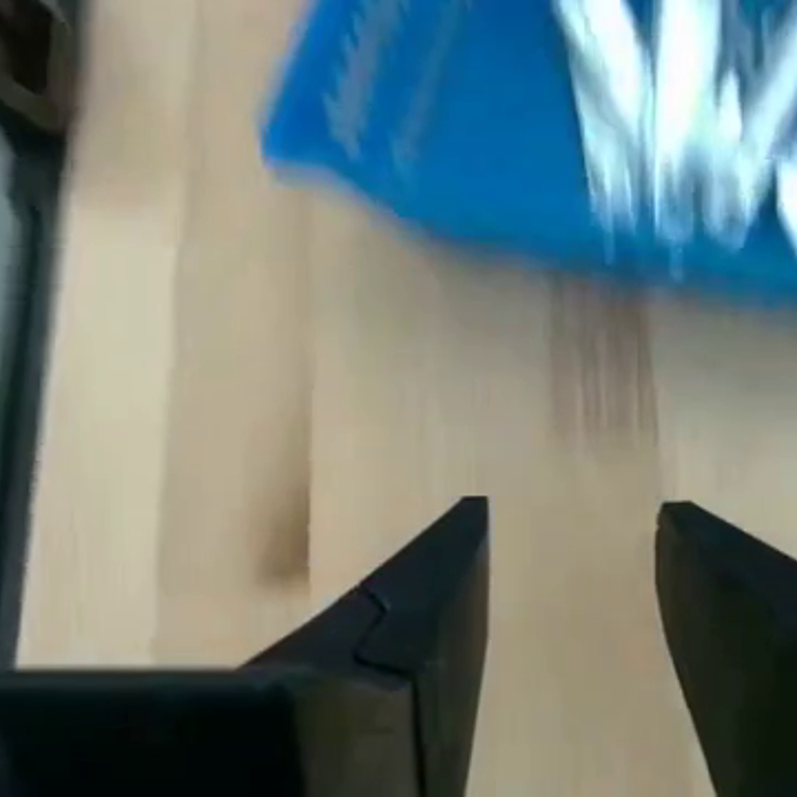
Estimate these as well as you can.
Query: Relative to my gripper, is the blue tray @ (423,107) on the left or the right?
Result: left
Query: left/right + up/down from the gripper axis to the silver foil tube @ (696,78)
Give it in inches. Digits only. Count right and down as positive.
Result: (1.5, -2.7)
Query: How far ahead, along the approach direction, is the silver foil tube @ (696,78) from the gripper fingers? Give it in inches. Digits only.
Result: 4.0
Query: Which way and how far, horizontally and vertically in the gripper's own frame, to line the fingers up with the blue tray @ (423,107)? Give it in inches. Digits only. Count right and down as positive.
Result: (-1.2, -2.5)
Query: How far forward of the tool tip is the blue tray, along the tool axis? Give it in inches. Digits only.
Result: 4.8
